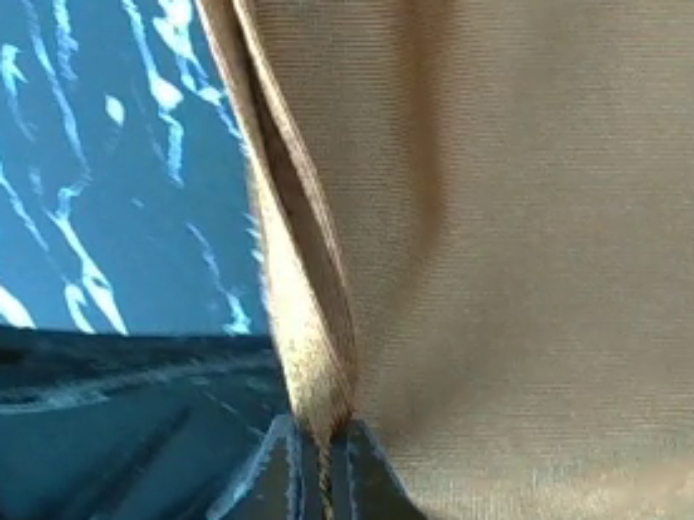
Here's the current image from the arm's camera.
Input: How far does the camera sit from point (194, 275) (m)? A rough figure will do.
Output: Point (194, 275) has a depth from the camera of 0.25 metres.
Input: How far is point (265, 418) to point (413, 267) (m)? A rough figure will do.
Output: The segment joining point (265, 418) and point (413, 267) has a length of 0.06 metres.
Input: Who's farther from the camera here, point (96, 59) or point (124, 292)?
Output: For point (96, 59) versus point (124, 292), the deeper object is point (124, 292).
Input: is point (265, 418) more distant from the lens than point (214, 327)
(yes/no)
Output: no
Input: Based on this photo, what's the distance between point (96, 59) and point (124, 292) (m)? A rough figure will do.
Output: The distance of point (96, 59) from point (124, 292) is about 0.07 metres.
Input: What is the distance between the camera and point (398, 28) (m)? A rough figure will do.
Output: The depth of point (398, 28) is 0.17 metres.
